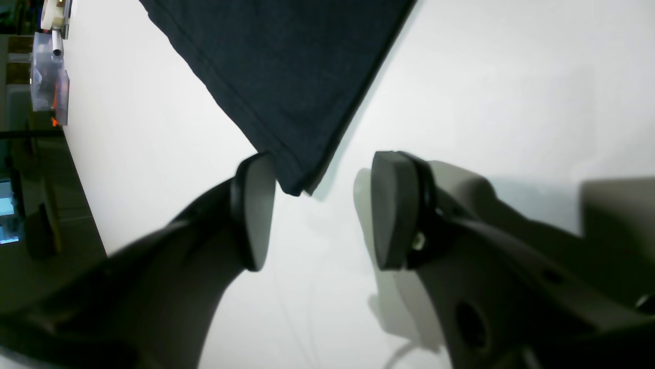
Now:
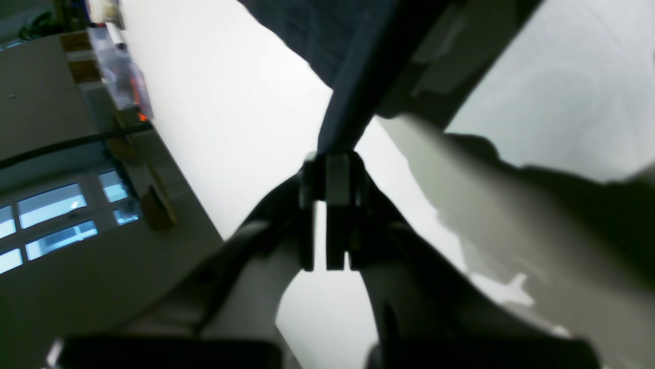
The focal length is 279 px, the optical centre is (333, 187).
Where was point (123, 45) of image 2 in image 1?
[59, 52]
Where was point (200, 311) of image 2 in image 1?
on the gripper
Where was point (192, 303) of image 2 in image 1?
on the gripper
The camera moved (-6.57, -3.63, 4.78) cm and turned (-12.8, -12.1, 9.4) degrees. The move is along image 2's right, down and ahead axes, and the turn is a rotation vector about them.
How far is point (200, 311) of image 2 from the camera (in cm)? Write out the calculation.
In image 1: it moves with the camera, so can't triangulate
Depth by eye ≈ 5.3 cm
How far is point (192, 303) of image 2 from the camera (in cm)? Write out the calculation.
In image 1: it moves with the camera, so can't triangulate
Depth by eye ≈ 5.5 cm
